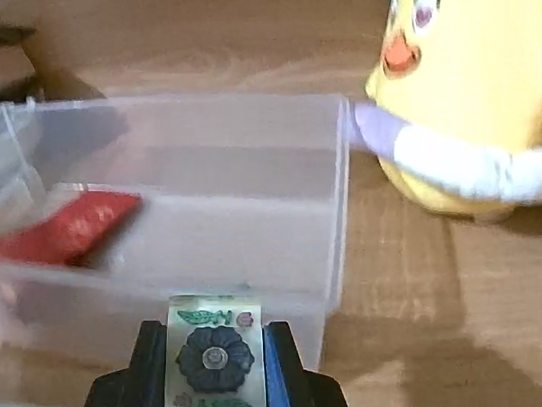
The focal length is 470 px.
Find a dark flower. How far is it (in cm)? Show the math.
Position in the image: (215, 360)
Endpoints: (214, 327), (214, 392)
Size in pixels = 392 - 327 = 65 px
True size ~ 1.7 cm
Depth = focal length * true size / size in pixels = 470 * 1.7 / 65 = 12.3 cm
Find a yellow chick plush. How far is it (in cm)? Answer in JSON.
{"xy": [478, 73], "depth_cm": 20.0}
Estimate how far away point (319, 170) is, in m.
0.303
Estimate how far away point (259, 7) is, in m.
0.345
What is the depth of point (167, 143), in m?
0.318
